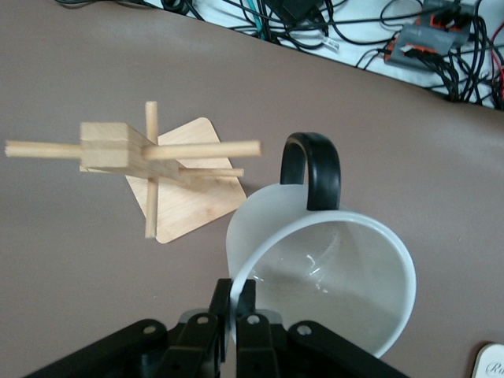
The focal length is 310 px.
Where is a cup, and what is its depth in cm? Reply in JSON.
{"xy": [327, 265], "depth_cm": 20.8}
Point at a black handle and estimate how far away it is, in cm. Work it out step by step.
Location: (312, 149)
Endpoints: (309, 209), (312, 133)
Size in the image = sqrt((312 - 309)^2 + (209 - 133)^2) = 76 px
Physical size: about 3.8 cm
Distance = focal length * physical size / size in the image = 310 * 3.8 / 76 = 15.5 cm
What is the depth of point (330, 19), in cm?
53.4
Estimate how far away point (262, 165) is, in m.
0.518
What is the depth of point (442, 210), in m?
0.548
